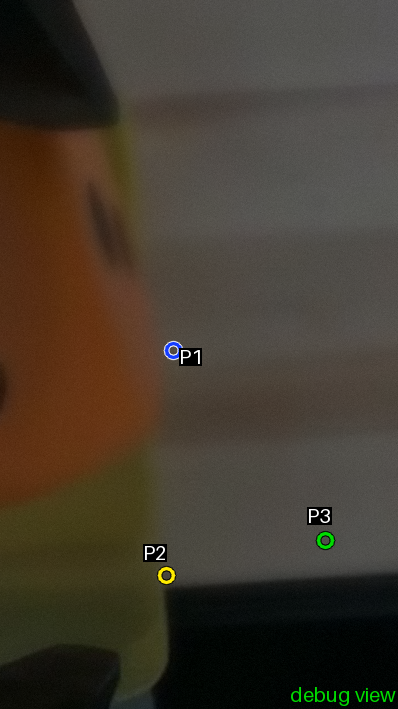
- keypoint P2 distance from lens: 293 millimetres
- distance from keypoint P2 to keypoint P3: 65 millimetres
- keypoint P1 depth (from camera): 259 millimetres
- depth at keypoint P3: 287 millimetres
